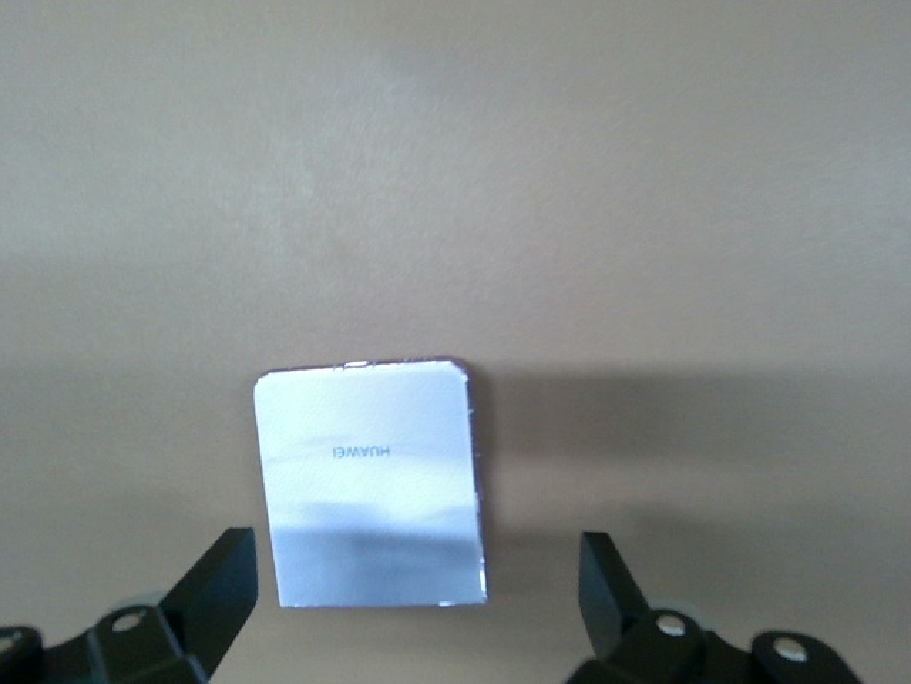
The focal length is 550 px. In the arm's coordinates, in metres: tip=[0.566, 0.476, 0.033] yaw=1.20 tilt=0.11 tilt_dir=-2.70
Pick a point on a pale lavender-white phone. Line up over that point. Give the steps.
Pale lavender-white phone: at (372, 479)
Spot straight below the gripper: (431, 518)
Error right in the picture ≈ -0.019 m
Error up in the picture ≈ 0.013 m
Picture right, in the arm's axes = (cos(yaw), sin(yaw)) = (cos(1.20), sin(1.20)) = (0.362, 0.932)
Picture up, in the arm's axes = (-sin(yaw), cos(yaw)) = (-0.932, 0.362)
Move = error right × picture right + error up × picture up = -0.019 × (0.362, 0.932) + 0.013 × (-0.932, 0.362) = (-0.019, -0.013) m
New position = tip + move = (0.566, 0.476) + (-0.019, -0.013) = (0.547, 0.463) m
Distance to move = √((-0.019)² + (-0.013)²) = 0.023 m
Already lined up (within 0.02 m)? 0.023 ≥ 0.02, so no
